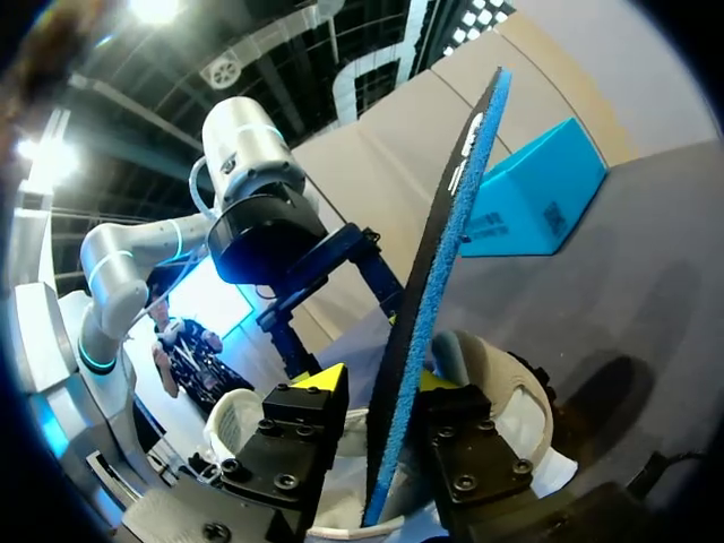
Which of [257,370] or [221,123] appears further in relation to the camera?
[257,370]

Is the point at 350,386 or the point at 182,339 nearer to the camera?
the point at 350,386

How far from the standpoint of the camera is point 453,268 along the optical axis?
601 mm

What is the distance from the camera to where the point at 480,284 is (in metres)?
0.405

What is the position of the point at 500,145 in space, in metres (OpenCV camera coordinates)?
(0.983, -1.067, 1.514)

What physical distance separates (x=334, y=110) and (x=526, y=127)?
4.923 metres

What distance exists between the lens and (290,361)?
191 mm

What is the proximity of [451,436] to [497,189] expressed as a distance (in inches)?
13.61

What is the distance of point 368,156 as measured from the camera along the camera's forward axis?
5.494 feet

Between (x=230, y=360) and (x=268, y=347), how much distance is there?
39.7 centimetres

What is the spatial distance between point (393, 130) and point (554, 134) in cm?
167.8

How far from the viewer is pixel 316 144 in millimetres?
1551

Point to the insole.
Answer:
[447,226]

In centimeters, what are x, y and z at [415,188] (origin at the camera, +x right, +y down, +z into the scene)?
(29.6, -71.0, 177.4)

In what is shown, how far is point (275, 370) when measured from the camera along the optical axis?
1.862 m

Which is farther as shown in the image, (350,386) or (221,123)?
(350,386)

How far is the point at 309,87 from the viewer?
139.86 inches

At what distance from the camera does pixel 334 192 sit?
1.569 meters
